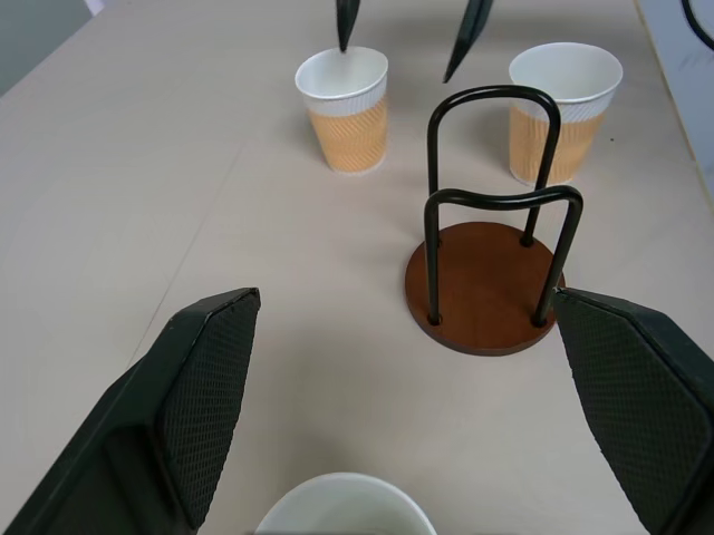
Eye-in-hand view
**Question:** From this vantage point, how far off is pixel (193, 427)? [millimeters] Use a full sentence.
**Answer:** Pixel (193, 427) is at a depth of 68 millimeters.

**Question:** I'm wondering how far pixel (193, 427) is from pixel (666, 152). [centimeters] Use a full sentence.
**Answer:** In the real scene, pixel (666, 152) and pixel (193, 427) are separated by 41.5 centimeters, point to point.

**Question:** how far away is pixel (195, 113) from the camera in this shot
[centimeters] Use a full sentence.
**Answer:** From the lens, pixel (195, 113) is about 48.2 centimeters away.

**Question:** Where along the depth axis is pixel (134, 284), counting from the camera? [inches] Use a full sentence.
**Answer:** The range from the camera to pixel (134, 284) is 13.7 inches.

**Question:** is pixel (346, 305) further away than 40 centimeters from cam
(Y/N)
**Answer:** N

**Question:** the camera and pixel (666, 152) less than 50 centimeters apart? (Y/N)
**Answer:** Y

